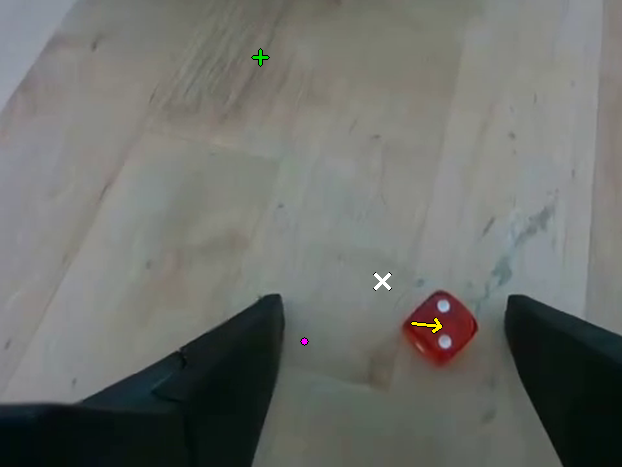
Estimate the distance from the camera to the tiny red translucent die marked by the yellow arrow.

9.2cm.

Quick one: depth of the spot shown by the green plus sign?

11.9cm.

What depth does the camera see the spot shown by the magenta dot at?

9.8cm.

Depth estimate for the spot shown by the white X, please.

10.0cm.

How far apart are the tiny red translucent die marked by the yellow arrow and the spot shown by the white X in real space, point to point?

1.7cm.

